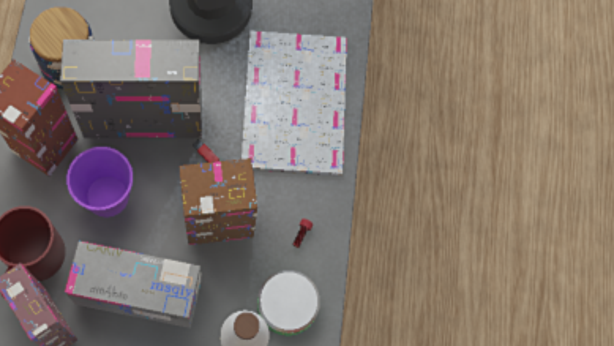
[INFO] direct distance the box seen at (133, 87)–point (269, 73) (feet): 0.9
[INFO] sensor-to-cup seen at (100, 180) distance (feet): 4.6
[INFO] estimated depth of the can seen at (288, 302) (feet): 4.5
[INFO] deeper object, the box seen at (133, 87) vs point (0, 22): point (0, 22)
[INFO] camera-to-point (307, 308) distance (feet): 4.5
